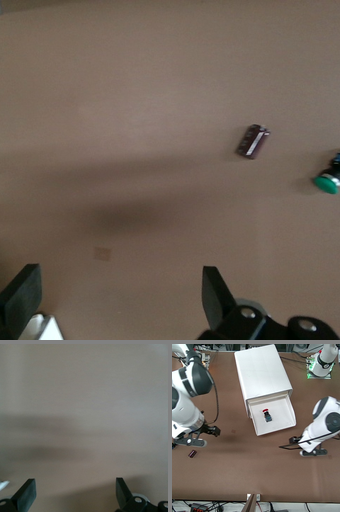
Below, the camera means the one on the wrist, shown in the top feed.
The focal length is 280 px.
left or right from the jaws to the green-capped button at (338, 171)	Right
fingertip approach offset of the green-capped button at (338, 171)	11 in
